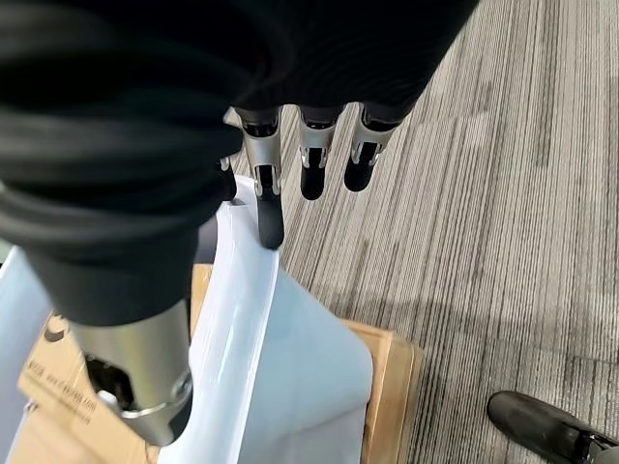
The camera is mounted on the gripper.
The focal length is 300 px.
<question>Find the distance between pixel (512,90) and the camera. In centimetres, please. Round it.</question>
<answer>66 cm</answer>
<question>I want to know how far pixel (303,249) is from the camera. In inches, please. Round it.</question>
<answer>30 in</answer>
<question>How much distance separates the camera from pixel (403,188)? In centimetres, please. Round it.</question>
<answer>70 cm</answer>
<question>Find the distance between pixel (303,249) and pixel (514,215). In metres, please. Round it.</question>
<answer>0.44 m</answer>
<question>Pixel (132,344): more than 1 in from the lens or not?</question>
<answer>Yes</answer>
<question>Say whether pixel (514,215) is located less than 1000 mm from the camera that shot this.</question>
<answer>Yes</answer>
